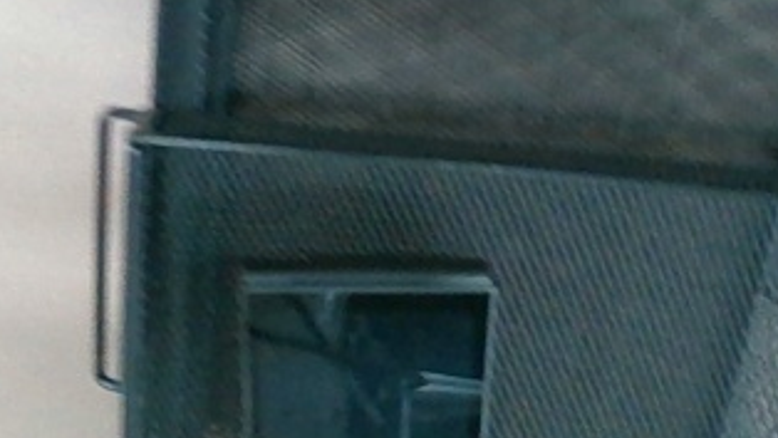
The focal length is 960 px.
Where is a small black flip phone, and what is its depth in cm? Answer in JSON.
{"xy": [365, 392], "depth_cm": 28.1}
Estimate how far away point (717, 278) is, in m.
0.415
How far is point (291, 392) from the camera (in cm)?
28.1
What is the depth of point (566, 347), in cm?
42.6
